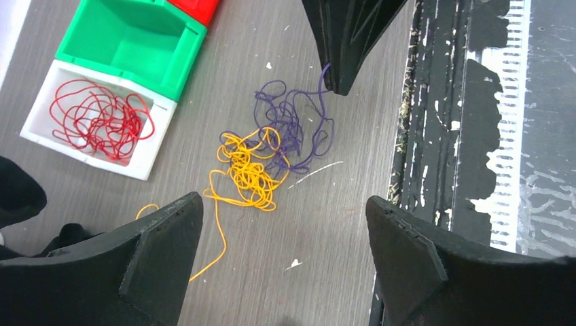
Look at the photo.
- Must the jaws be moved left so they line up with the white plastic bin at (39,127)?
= yes
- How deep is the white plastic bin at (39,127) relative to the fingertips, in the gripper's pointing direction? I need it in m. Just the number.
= 0.224
